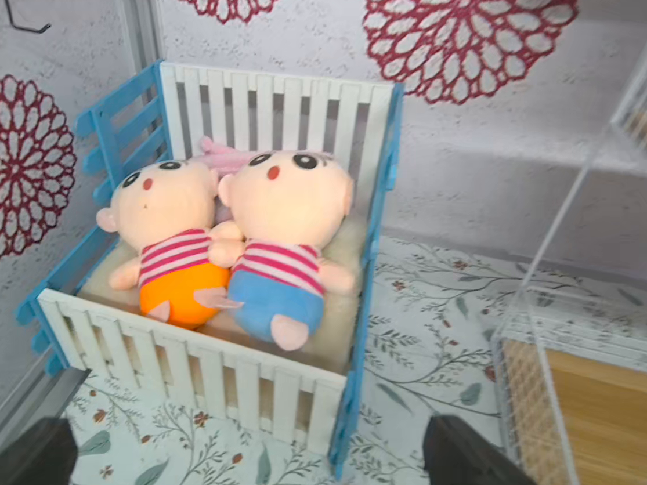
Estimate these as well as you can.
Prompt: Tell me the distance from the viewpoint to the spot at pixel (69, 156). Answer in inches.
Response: 15.9 in from the camera.

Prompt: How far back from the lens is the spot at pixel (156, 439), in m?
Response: It's 0.338 m away.

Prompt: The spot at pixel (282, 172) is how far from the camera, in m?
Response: Its depth is about 0.335 m.

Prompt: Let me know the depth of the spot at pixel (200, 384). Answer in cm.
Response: 33.8 cm.

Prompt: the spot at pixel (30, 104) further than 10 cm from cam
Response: yes

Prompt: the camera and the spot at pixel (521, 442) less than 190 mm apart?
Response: no

